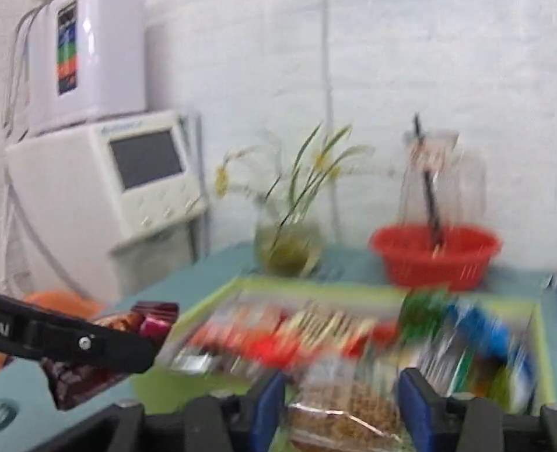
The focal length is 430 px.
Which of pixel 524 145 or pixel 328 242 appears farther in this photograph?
pixel 328 242

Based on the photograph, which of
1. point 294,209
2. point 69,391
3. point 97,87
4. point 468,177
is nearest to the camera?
point 69,391

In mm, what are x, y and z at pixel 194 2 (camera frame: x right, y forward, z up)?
(-191, 823, 473)

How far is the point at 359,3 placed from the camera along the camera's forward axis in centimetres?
65.3

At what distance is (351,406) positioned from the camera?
0.118 m

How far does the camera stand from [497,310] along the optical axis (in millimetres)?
315

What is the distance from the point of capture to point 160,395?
0.283m

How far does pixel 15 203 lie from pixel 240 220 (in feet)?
1.904

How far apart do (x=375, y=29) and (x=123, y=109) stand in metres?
0.486

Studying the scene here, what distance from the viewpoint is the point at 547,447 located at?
0.065 meters

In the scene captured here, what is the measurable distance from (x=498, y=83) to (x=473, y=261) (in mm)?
286

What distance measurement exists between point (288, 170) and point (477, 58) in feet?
1.263

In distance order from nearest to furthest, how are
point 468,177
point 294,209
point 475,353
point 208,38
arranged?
1. point 475,353
2. point 468,177
3. point 294,209
4. point 208,38

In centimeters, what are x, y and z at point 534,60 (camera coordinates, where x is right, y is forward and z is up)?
(36.6, 53.2, 26.0)

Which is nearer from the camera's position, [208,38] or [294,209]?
[294,209]

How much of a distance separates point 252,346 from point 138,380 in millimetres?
89

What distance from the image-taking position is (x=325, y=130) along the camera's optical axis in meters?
0.741

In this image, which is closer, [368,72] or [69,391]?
[69,391]

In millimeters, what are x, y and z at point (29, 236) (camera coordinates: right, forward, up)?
(-603, 923, -8)

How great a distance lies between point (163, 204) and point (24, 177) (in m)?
0.386

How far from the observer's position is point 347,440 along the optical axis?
0.112 meters

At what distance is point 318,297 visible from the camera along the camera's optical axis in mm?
385

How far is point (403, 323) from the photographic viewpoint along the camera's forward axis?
314 millimetres
